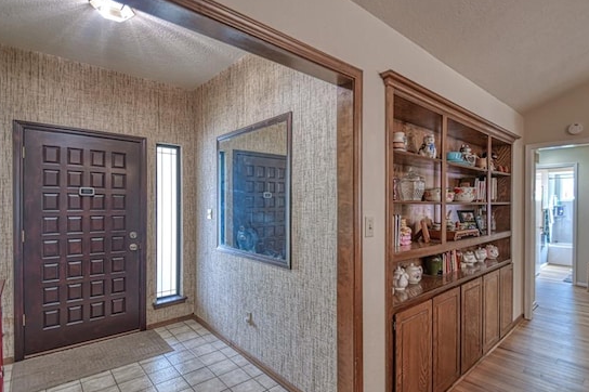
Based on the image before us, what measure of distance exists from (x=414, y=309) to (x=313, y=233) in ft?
2.64

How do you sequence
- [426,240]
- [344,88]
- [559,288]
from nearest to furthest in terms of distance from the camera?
1. [344,88]
2. [426,240]
3. [559,288]

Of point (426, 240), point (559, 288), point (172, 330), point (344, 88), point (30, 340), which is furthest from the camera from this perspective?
point (559, 288)

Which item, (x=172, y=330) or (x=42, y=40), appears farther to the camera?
(x=172, y=330)

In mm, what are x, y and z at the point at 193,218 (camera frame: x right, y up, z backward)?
(-1199, -266, -3888)

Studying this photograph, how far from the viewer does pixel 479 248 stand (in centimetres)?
322

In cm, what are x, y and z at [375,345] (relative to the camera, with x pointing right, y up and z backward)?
(46, -84, -175)

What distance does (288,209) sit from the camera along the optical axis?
2.43 metres

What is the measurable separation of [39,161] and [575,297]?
684 cm

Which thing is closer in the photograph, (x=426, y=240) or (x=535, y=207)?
(x=426, y=240)

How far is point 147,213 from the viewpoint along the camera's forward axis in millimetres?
3635

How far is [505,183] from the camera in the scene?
11.4ft

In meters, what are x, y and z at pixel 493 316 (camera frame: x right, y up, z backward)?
(1.89, -1.15, -2.89)

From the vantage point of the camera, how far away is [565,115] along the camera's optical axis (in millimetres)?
3411

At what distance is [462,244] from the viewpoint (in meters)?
2.59

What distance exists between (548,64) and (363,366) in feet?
9.79

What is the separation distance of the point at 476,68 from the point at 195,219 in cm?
327

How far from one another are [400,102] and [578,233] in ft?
17.5

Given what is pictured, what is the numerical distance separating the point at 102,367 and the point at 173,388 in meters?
0.79

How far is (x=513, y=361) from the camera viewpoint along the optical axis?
2697 millimetres

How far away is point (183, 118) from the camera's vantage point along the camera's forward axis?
387 centimetres

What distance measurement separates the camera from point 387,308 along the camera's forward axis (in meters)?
1.81
